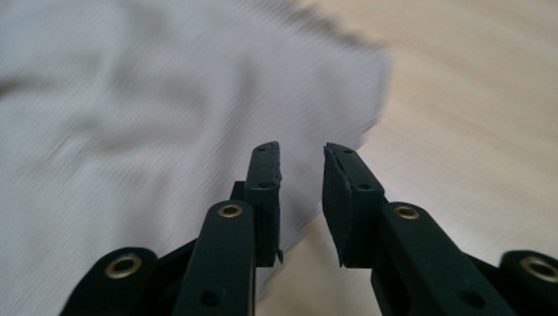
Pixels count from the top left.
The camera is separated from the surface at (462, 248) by 4.7 inches.
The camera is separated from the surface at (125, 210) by 5.0 inches.
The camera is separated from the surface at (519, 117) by 5.7 inches.
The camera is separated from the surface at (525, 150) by 5.4 inches.
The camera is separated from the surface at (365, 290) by 4.5 inches.
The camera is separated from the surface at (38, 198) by 5.2 inches.
